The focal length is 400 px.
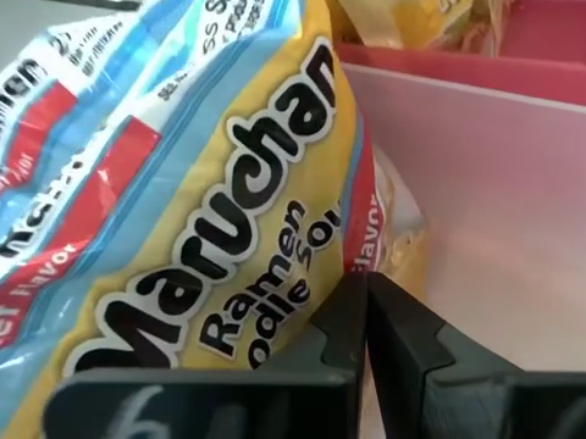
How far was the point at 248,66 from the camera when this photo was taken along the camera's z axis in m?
0.08

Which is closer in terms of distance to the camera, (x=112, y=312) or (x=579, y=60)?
(x=112, y=312)

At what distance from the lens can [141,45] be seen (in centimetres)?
10.5

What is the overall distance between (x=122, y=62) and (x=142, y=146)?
0.04m

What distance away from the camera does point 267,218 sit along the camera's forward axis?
0.09 m

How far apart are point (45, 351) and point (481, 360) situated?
0.252ft

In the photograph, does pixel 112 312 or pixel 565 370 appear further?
pixel 565 370

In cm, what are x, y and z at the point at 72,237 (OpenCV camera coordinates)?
(-4.1, 0.3, 7.9)

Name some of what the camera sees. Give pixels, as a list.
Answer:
- red plastic bin (574,183)

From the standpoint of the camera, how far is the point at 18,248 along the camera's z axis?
3.27 inches

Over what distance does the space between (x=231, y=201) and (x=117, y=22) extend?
2.65 inches

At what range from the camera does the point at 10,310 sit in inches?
3.11

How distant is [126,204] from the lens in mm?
78

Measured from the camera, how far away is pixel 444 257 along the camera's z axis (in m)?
0.15

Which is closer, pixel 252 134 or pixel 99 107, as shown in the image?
pixel 252 134

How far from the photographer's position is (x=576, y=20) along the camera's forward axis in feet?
0.57

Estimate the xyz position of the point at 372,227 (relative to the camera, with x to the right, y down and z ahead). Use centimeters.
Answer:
(2.2, 0.2, 10.6)
